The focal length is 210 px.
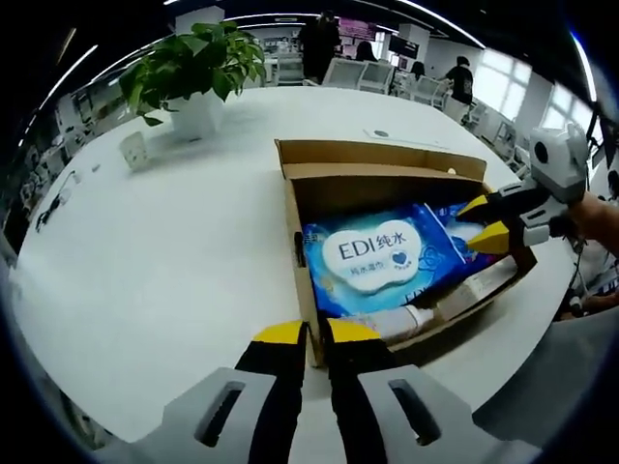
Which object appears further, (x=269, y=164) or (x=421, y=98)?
(x=421, y=98)

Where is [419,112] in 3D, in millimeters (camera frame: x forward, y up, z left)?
(746, 542, -474)

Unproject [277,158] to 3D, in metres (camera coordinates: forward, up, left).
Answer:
(0.365, 0.135, 0.074)

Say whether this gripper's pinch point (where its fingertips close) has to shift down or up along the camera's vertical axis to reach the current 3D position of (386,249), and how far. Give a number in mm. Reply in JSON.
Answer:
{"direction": "up", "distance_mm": 30}

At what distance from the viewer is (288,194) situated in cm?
17.3

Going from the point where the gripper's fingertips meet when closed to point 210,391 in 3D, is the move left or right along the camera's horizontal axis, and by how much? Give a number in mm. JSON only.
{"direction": "left", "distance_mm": 32}

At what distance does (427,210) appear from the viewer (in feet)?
0.728

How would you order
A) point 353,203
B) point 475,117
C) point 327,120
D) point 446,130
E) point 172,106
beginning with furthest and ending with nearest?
point 475,117, point 446,130, point 327,120, point 172,106, point 353,203

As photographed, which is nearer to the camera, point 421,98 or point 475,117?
point 421,98

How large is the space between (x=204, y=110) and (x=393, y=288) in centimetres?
50.2

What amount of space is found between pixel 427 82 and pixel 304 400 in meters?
3.644

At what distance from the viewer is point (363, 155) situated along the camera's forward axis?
0.336m

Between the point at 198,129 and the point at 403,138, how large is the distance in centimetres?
53.6

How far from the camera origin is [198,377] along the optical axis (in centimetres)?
13.6

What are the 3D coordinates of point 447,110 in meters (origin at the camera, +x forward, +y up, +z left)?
(2.580, 2.084, -2.284)

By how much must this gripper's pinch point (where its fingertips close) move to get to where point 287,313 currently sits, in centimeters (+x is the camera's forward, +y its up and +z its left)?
(6.8, -3.4, 2.6)

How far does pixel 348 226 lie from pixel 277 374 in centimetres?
18.0

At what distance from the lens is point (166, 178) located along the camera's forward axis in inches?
12.39

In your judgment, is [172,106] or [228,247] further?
[172,106]

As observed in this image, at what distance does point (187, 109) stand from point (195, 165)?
153 millimetres

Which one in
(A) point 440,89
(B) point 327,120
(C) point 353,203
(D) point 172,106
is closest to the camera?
(C) point 353,203

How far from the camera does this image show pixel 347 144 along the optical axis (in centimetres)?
32.1

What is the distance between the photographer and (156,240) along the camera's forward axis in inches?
8.97

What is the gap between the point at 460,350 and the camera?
165 millimetres

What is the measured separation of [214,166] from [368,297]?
13.45 inches

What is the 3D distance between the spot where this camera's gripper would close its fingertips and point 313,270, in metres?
0.066

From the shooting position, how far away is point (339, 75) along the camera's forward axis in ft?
5.225
